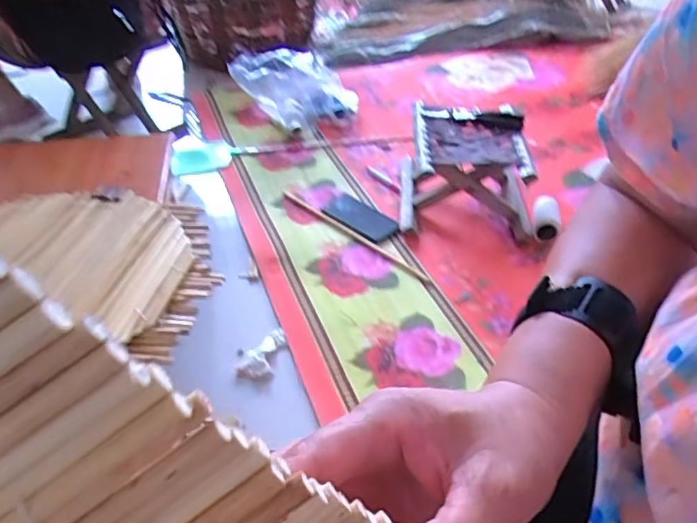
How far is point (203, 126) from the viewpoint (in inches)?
65.04

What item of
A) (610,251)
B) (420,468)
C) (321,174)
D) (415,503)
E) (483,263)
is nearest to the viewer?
(420,468)

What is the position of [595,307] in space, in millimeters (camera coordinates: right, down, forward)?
(129, 24, 292)

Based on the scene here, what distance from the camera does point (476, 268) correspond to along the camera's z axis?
1.029 metres

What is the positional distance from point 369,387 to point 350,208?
0.430 metres

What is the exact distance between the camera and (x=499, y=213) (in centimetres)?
110.1

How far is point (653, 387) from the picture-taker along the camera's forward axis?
247 mm

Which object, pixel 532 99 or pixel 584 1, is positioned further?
pixel 584 1

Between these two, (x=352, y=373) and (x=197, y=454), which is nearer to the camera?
(x=197, y=454)

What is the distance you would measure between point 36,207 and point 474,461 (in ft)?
2.369

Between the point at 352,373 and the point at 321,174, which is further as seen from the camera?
the point at 321,174

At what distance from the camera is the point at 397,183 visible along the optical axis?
1215 mm

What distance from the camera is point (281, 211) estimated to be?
1.134 m

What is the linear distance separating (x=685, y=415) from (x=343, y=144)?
115.5 cm

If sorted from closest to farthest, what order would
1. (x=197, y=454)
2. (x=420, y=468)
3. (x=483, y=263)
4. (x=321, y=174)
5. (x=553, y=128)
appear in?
(x=197, y=454) < (x=420, y=468) < (x=483, y=263) < (x=321, y=174) < (x=553, y=128)

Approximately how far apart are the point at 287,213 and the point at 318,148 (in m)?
0.247

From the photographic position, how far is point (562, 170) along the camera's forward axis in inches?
51.01

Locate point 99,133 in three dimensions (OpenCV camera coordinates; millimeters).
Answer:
(-604, -310, 1357)

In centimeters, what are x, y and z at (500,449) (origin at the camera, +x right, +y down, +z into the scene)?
(5.6, 7.0, 20.7)

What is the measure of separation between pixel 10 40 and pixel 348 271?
2.556ft

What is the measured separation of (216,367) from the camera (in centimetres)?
84.5

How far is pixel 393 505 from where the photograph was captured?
236 mm

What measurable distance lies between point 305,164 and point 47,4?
571 mm
